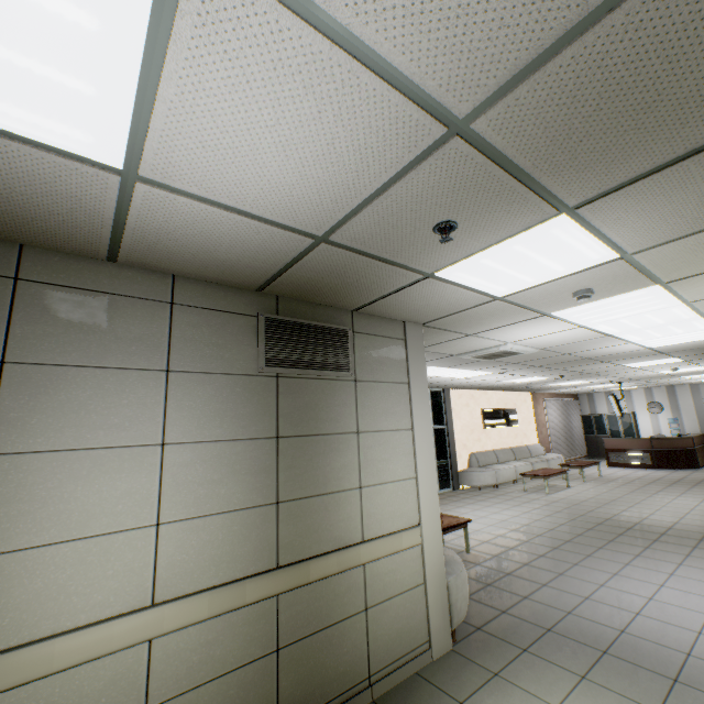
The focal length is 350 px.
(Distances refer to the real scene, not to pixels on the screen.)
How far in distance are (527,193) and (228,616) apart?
315 centimetres

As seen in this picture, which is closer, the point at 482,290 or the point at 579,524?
the point at 482,290

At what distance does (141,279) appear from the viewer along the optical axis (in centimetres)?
242

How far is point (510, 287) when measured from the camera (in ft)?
10.2

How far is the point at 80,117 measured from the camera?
49.6 inches

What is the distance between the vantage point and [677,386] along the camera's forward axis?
51.5 feet

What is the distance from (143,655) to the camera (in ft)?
6.71

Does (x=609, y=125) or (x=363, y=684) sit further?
(x=363, y=684)

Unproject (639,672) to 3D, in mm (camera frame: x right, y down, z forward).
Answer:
(2450, 2731, 2998)

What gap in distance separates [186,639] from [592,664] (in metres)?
3.44

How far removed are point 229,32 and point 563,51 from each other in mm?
1030

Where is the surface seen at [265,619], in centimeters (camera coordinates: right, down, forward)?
(-61, 189, 248)

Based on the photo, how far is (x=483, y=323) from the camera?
4219mm

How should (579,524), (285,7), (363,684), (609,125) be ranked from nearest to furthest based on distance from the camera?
(285,7) → (609,125) → (363,684) → (579,524)

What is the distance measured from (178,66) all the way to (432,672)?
174 inches

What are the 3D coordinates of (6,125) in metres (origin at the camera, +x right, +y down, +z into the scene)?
(-1.26, -0.82, 1.28)

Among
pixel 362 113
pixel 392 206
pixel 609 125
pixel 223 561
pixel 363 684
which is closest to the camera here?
pixel 362 113

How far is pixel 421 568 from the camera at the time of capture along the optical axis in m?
3.44

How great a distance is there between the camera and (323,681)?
8.69 ft

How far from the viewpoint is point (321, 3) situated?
959mm

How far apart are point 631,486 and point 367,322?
11.6m

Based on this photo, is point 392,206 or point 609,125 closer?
point 609,125

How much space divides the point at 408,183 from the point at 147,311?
189 cm
